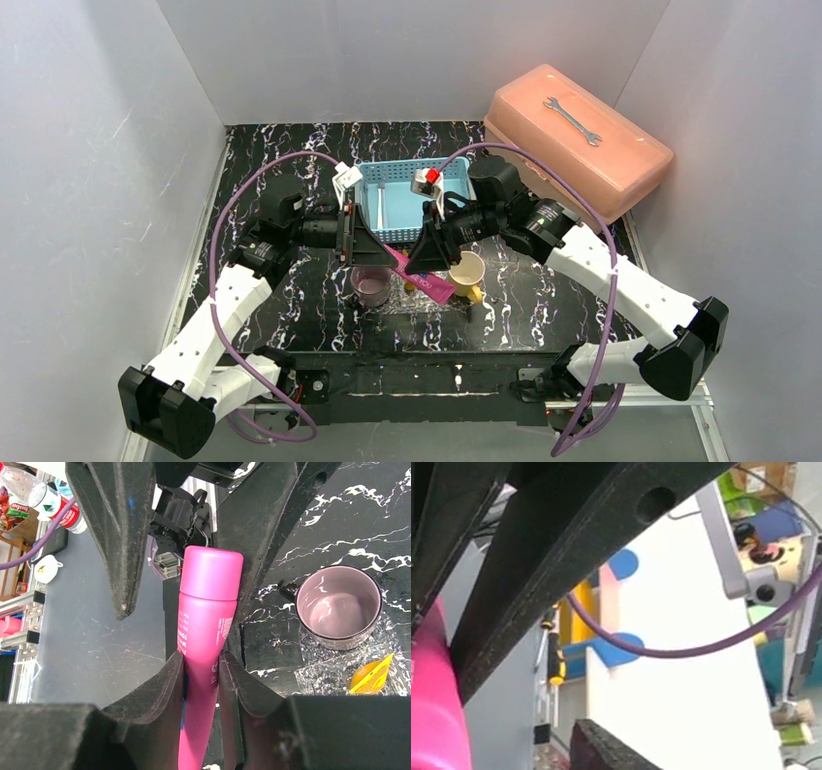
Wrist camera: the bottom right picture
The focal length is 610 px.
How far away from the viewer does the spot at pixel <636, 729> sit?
279.9 cm
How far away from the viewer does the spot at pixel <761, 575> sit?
89.2 cm
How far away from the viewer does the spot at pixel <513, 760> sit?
81.1 cm
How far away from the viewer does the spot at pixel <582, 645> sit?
295.3 cm
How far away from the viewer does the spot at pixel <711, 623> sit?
298.8 cm
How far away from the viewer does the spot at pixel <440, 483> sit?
13.2 cm
